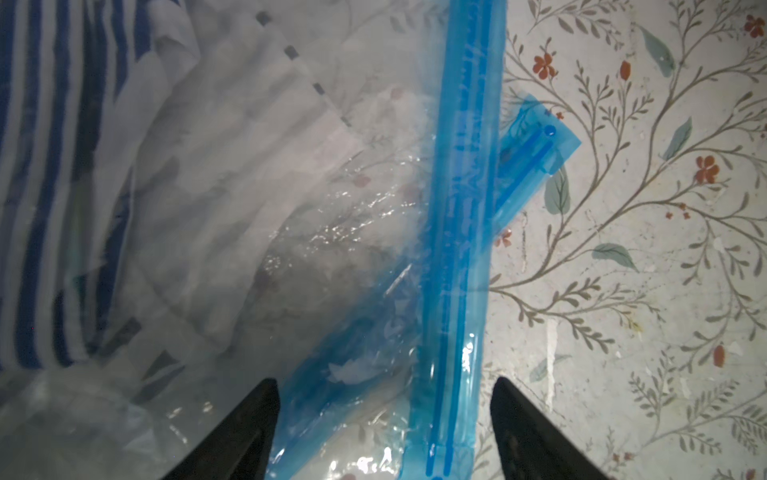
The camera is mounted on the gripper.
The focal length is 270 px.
Operator question: how far should I jog the arm left/right and up/down to center on the grey-striped cloth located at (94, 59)?
=> 4.4 in to the left, 3.9 in up
Along the gripper's forward direction, how far do the fingertips have left to the grey-striped cloth?
=> About 2.3 in
